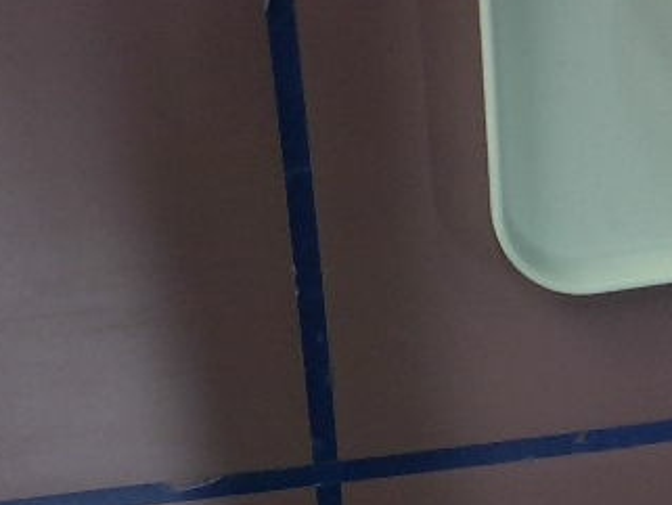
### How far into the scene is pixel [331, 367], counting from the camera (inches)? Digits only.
15.4

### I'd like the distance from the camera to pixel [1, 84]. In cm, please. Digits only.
34.7

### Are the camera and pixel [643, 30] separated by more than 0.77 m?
no

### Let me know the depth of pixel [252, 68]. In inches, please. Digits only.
14.1

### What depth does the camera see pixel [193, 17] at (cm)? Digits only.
35.0

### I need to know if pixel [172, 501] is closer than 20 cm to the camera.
no

